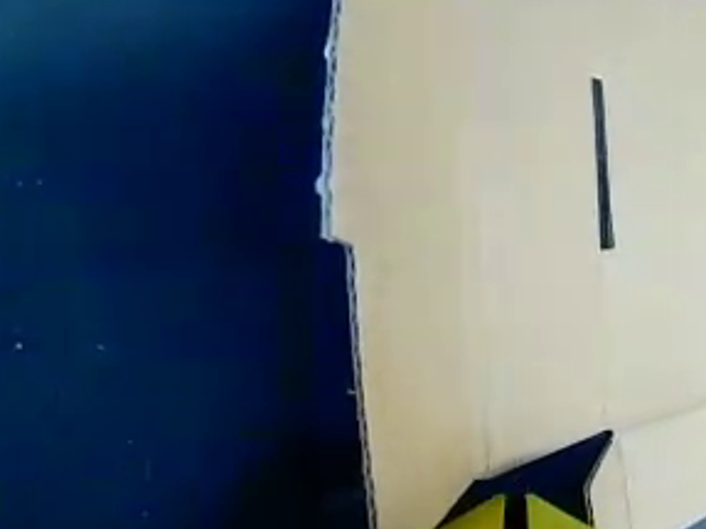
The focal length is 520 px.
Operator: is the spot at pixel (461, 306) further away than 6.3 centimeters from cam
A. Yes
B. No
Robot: A
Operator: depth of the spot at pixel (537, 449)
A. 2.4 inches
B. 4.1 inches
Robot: B
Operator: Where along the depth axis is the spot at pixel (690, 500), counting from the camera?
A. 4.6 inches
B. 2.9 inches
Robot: A
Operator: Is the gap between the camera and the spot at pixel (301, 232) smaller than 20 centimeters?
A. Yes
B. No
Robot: A
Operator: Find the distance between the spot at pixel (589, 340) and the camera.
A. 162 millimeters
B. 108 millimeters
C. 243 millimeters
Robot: B
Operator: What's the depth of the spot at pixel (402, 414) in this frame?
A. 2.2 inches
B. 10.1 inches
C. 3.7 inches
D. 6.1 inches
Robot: C
